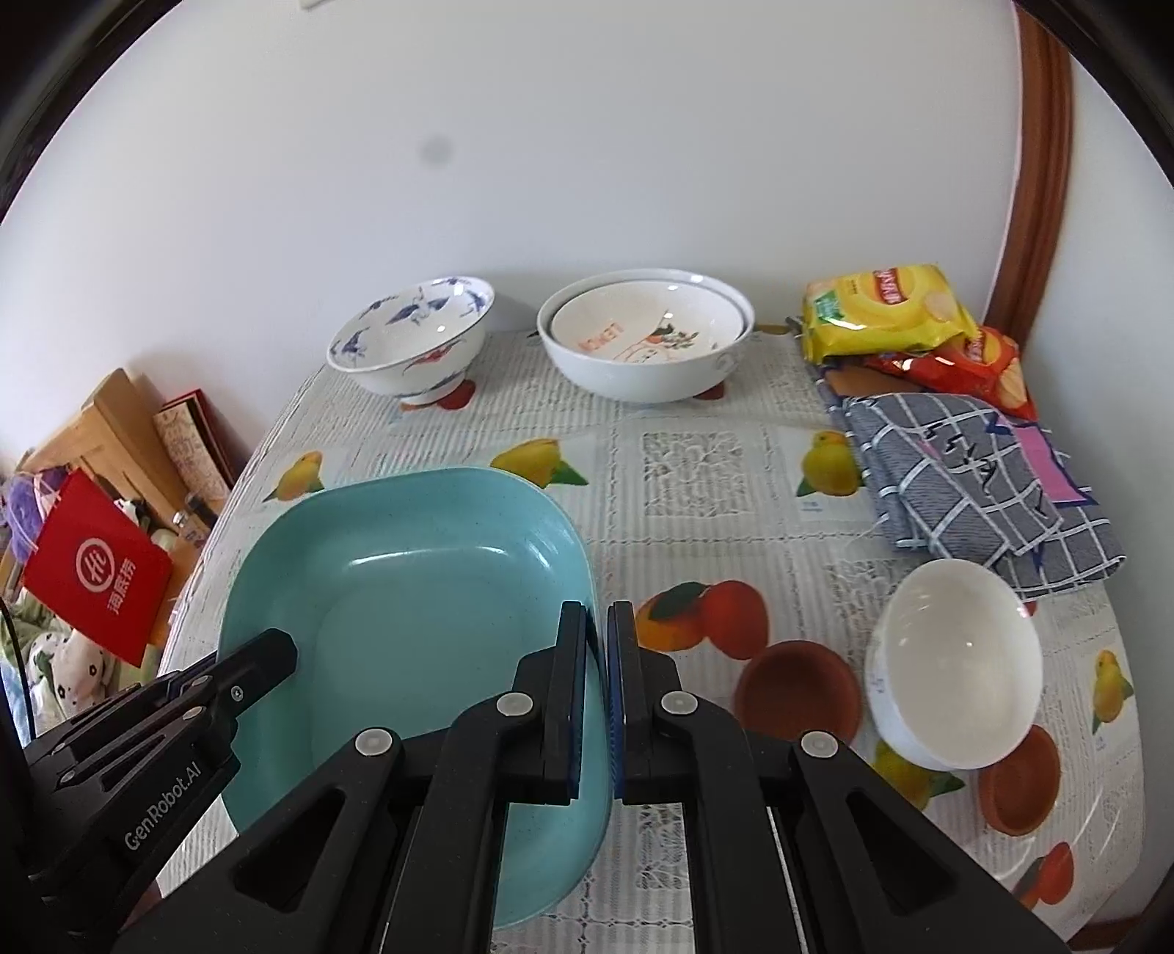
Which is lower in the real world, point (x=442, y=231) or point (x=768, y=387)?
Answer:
point (x=768, y=387)
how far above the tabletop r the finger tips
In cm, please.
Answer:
13.3 cm
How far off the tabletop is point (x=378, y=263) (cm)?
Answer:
11.5 cm
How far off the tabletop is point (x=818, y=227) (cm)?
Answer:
11.9 cm
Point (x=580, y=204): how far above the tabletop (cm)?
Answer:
14.1 cm
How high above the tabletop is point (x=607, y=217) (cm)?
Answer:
12.2 cm
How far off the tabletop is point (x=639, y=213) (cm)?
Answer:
12.6 cm
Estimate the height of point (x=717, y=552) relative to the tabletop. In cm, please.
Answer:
0.0 cm
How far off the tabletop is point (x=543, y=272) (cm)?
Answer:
6.3 cm
